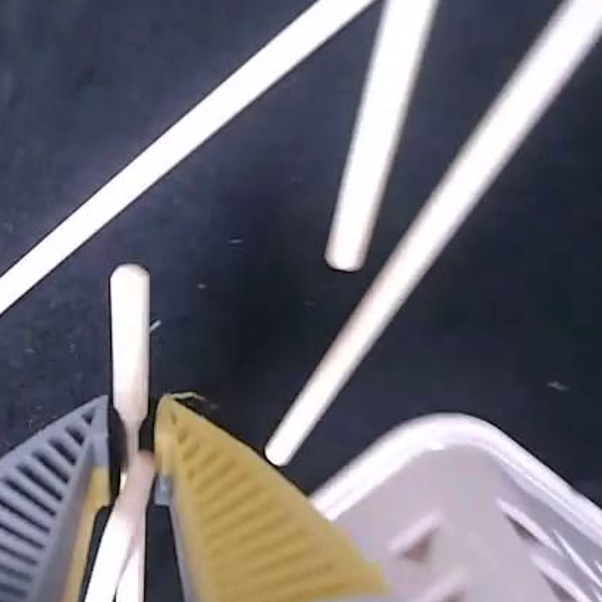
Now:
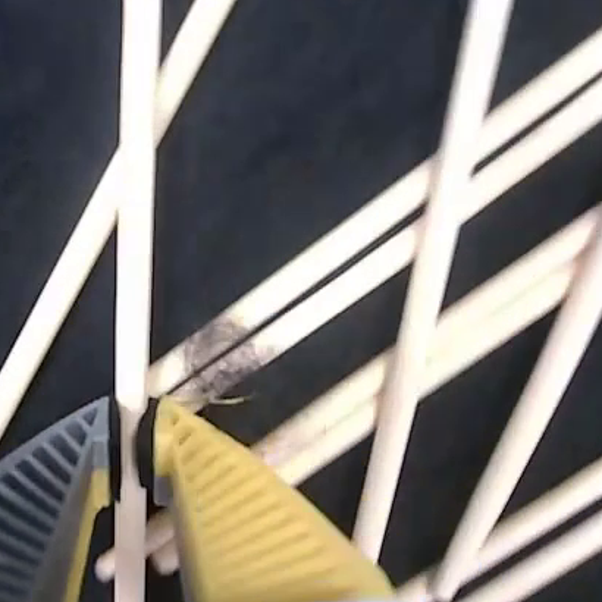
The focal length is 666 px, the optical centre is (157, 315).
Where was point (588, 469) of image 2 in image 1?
out of view
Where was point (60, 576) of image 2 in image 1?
on the gripper
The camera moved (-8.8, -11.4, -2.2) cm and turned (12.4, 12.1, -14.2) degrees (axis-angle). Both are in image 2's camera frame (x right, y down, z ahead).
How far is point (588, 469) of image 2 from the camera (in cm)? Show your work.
In image 1: out of view, so can't triangulate
Depth by eye ≈ 13.4 cm
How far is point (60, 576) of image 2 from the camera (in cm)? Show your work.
In image 1: it moves with the camera, so can't triangulate
Depth by eye ≈ 9.6 cm
